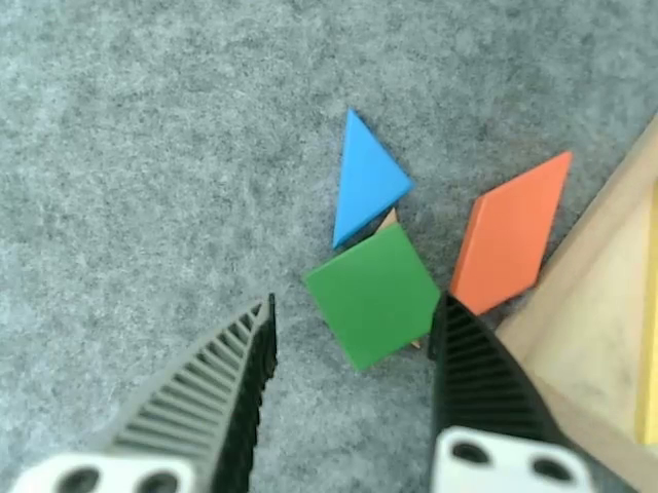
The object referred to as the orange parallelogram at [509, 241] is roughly 44 millimetres long.
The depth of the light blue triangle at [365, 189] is 140 millimetres.
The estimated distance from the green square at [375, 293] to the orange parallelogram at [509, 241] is 45 millimetres.
